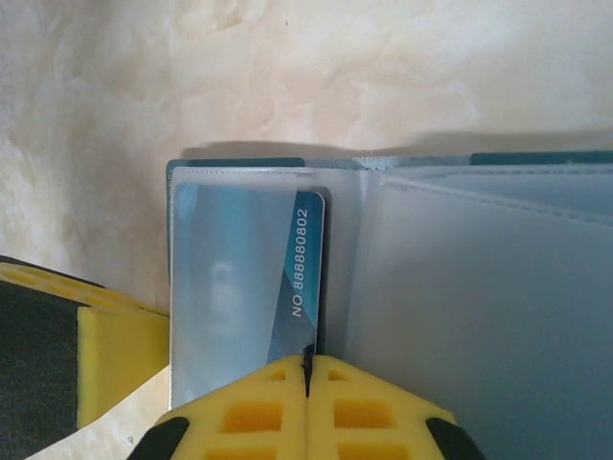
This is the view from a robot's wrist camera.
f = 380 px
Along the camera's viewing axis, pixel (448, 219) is 7.4 cm out.
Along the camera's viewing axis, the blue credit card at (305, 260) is 9.3 cm out.
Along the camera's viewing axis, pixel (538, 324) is 6.5 cm out.
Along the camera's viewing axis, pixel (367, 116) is 9.3 cm out.
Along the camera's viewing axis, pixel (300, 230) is 9.2 cm out.
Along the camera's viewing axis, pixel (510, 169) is 6.7 cm out.
